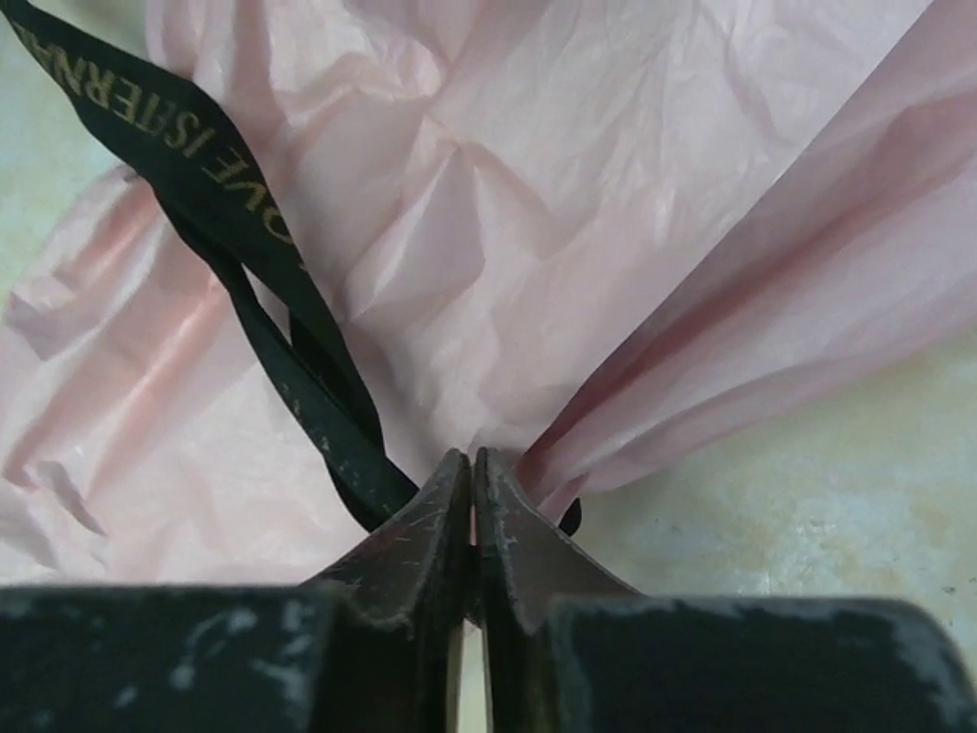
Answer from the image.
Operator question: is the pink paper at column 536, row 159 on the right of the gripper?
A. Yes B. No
A. Yes
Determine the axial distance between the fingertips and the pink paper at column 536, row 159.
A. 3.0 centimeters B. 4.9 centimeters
B. 4.9 centimeters
